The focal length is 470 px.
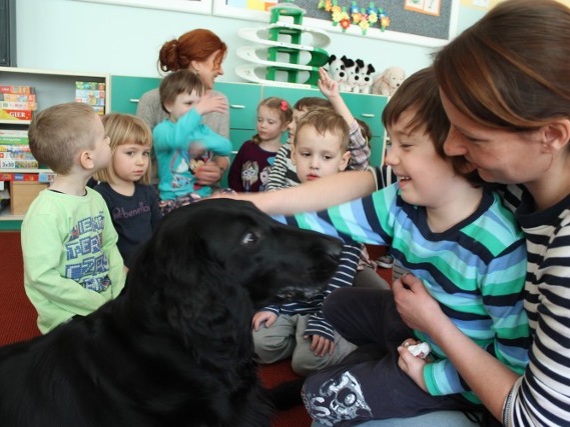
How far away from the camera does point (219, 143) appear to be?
2754 millimetres

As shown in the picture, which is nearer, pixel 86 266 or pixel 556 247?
pixel 556 247

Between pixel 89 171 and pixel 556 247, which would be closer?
pixel 556 247

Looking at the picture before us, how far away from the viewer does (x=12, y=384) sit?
3.09 ft

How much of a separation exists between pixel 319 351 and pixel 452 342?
2.55 feet

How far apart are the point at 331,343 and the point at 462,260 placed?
792mm

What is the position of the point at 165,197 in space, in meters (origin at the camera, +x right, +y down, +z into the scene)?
(-0.65, -0.09, 2.59)

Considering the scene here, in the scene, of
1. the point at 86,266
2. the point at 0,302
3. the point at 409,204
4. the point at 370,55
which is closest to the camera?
the point at 409,204

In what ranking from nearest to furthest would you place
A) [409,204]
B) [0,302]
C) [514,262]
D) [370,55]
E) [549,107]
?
[549,107], [514,262], [409,204], [0,302], [370,55]

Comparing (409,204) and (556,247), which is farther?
(409,204)

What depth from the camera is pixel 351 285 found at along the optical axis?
1.79m

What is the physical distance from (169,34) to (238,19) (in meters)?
0.62

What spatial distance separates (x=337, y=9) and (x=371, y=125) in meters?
1.12

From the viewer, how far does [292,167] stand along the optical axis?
8.09 ft

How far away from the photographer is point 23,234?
5.31 feet

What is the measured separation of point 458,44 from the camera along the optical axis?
822mm

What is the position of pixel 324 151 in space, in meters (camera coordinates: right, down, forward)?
(0.16, -0.26, 1.96)

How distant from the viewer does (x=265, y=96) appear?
3.88m

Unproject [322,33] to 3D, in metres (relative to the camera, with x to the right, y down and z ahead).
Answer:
(0.33, -1.58, 4.13)

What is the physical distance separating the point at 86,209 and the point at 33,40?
2.69m

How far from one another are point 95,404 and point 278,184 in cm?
168

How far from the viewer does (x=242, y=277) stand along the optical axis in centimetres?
98

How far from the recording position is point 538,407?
81cm
